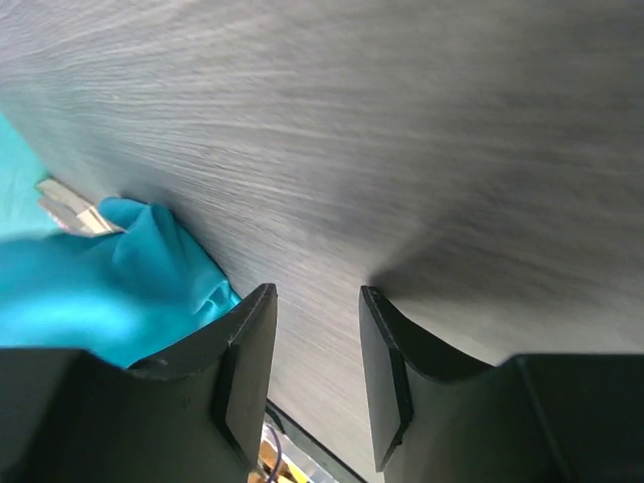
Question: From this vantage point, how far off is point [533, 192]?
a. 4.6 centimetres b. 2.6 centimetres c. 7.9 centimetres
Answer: c

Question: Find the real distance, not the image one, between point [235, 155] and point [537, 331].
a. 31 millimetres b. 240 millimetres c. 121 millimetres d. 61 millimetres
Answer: c

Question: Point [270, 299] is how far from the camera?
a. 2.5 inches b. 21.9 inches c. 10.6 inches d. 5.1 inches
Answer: d

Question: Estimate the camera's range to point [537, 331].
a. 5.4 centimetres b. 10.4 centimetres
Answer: b

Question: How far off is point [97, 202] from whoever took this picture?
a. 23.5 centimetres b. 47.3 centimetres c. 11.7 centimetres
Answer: b

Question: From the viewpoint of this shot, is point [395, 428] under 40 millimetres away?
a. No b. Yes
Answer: a

